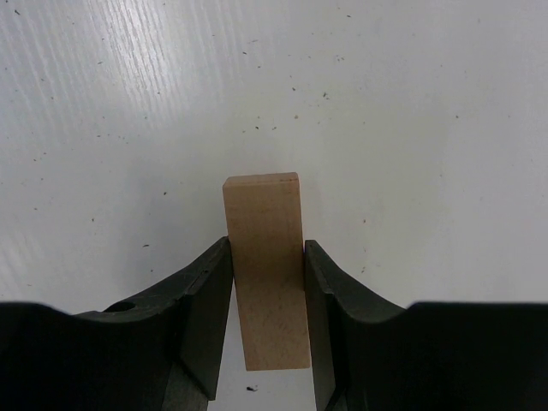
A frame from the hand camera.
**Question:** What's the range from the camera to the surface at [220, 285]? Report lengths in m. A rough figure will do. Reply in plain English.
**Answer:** About 0.12 meters.

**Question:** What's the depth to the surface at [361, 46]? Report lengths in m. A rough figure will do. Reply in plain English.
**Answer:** 0.16 meters from the camera.

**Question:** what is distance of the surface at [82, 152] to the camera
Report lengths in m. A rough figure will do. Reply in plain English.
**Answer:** Roughly 0.14 meters.

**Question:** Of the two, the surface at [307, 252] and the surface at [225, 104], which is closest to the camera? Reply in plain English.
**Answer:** The closer one is the surface at [307, 252].

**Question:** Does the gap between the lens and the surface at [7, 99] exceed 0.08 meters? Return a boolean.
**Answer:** True

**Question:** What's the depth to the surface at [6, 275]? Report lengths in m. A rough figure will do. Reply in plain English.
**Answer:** Somewhere near 0.14 meters.

